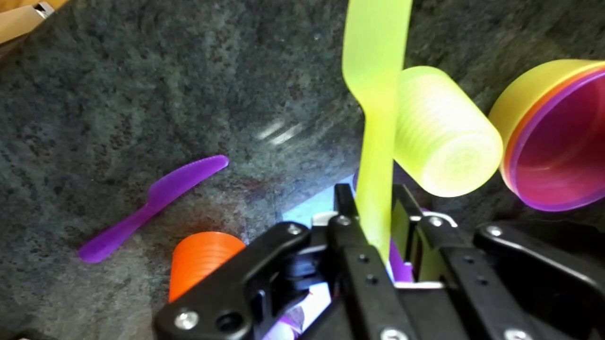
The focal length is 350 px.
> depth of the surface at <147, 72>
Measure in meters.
0.245m
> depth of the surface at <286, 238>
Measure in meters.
0.114m
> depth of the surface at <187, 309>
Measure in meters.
0.085m
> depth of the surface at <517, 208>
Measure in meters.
0.372m
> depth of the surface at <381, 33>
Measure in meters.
0.135m
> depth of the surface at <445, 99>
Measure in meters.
0.227m
